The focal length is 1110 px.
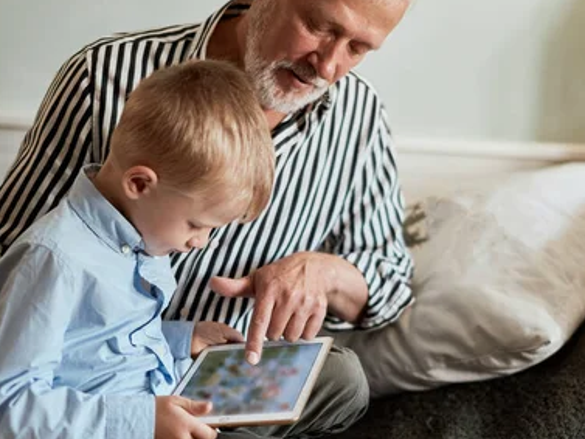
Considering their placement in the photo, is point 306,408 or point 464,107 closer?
point 306,408

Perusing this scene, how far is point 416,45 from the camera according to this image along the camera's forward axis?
88.5 inches

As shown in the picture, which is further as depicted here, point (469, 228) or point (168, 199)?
point (469, 228)

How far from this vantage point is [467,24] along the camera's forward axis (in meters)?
2.23

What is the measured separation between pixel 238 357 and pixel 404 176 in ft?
3.05

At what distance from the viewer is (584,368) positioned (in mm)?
1685

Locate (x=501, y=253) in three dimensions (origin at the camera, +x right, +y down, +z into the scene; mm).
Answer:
(352, 57, 1857)

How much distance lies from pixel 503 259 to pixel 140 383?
73 cm

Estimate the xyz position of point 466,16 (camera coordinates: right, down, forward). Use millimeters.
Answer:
(349, -408, 2222)

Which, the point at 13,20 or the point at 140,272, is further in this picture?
the point at 13,20

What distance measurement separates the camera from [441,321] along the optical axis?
1747 mm

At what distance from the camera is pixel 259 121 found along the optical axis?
1296 millimetres

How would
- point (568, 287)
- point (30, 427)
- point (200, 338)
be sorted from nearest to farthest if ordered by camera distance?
point (30, 427) < point (200, 338) < point (568, 287)

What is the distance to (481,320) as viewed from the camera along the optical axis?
66.9 inches

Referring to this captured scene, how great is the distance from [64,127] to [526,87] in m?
1.04

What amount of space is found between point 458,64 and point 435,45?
61 mm

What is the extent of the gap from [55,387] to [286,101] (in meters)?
0.53

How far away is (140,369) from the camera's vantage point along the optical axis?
1360 mm

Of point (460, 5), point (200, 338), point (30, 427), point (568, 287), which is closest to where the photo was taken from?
point (30, 427)

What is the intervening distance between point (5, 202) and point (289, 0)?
49 centimetres

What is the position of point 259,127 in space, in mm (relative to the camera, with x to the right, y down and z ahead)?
(-38, -106, 1289)

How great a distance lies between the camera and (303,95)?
1.55 meters

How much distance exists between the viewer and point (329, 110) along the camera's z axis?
1740 millimetres
